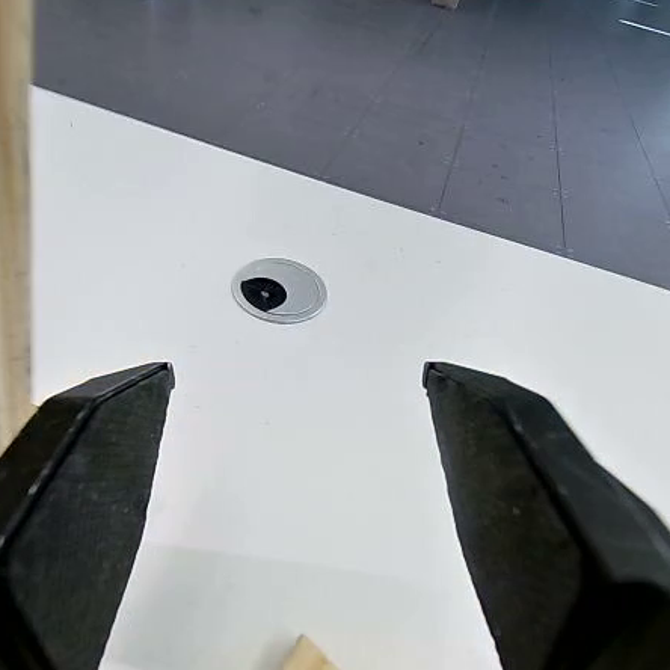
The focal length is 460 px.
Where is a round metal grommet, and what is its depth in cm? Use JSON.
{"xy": [279, 290], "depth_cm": 28.4}
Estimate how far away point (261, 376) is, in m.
0.240
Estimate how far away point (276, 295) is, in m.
0.280
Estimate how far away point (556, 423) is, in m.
0.067
